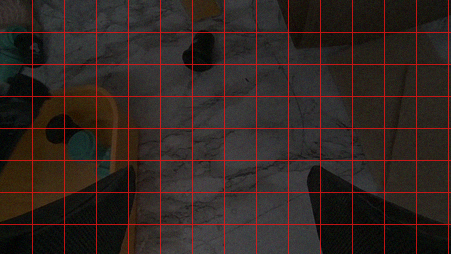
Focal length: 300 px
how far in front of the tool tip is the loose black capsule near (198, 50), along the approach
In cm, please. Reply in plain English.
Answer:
Looking down the gripper's axis, the fingertips are behind the loose black capsule near (198, 50) by 21.1 centimetres.
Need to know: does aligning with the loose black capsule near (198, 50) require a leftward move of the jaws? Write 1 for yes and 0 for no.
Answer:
1
